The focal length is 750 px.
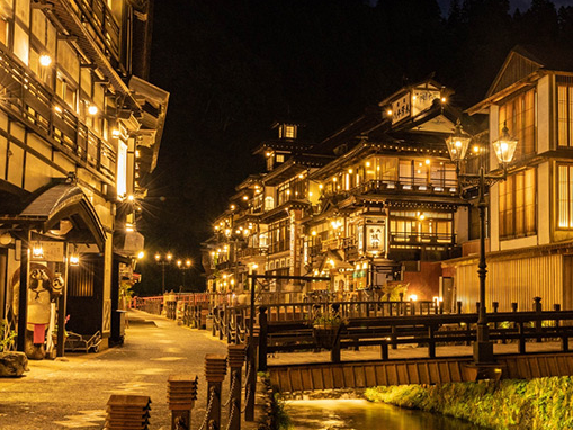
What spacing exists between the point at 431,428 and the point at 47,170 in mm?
14056

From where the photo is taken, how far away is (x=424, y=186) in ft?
149

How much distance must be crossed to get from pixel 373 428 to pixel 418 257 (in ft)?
65.4

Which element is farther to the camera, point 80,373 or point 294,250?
point 294,250

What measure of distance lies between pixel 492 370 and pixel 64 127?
13.4 m

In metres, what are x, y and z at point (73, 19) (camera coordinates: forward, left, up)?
(20.87, 5.30, 5.01)

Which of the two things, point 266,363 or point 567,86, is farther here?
point 567,86

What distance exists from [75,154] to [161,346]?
30.5 feet

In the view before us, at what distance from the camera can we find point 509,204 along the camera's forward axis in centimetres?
3100

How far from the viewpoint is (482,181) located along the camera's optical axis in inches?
651

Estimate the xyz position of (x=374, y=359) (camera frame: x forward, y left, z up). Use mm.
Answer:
(15725, -1861, -3046)

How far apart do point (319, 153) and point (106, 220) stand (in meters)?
35.0

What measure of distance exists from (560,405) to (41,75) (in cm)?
1642

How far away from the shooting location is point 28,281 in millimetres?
21529

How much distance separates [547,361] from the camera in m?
15.5

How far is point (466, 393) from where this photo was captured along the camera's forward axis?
25.9 metres

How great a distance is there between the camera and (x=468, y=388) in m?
25.8

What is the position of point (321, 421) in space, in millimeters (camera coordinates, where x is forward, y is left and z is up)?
(26236, -1263, -7174)

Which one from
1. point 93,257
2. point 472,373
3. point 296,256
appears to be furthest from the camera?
point 296,256

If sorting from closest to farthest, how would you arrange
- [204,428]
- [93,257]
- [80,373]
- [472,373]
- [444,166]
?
[204,428], [472,373], [80,373], [93,257], [444,166]

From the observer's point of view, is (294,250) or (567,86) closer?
(567,86)

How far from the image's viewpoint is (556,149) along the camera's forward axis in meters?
27.8

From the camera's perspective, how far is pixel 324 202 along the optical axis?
53.4 m
